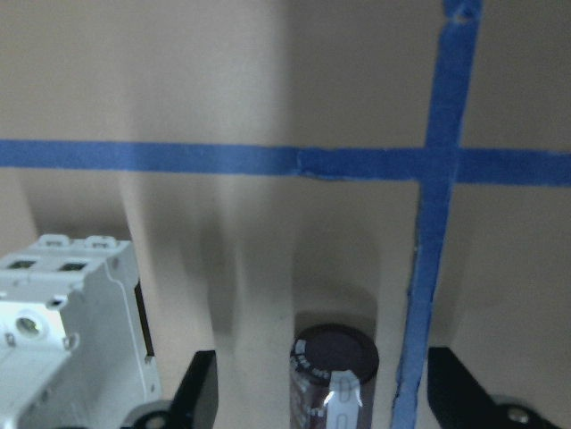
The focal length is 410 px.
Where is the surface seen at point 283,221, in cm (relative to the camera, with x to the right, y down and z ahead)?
(-0.2, 0.3, 14.1)

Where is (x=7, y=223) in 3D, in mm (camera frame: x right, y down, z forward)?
(-106, 4, 154)

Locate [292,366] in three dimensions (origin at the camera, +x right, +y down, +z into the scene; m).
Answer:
(0.001, 0.051, 0.137)

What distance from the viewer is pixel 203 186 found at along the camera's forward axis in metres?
0.139

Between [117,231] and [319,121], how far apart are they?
3.28 inches

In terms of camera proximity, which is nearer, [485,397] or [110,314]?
[485,397]

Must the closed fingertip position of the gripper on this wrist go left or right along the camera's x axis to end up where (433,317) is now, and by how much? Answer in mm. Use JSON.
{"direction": "right", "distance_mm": 40}

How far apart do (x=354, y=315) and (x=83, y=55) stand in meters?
0.125

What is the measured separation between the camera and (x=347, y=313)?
152mm

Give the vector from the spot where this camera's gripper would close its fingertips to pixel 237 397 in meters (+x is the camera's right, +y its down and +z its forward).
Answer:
(-0.034, 0.019, 0.014)

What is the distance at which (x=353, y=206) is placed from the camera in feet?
0.444

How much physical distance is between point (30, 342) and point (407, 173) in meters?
0.120

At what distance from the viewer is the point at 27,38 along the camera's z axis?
0.416 feet

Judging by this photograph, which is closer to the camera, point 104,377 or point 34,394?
point 34,394

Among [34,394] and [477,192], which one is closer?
[34,394]

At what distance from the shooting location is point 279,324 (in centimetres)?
15.8

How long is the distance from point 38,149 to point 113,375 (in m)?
0.081

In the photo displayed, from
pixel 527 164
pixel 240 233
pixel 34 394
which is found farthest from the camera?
pixel 240 233

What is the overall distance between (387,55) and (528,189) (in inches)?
2.34

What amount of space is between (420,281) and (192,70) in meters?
0.102

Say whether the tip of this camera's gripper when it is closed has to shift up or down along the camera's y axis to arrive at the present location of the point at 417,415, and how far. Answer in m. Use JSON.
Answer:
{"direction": "down", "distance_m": 0.023}

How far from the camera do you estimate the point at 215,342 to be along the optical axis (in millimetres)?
165

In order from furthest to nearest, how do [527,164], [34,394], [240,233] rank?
1. [240,233]
2. [527,164]
3. [34,394]

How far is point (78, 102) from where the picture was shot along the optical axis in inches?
5.23

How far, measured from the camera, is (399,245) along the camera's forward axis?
0.139 m

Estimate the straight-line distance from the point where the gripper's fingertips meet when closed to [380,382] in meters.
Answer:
0.026

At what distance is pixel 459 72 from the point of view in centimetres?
11.6
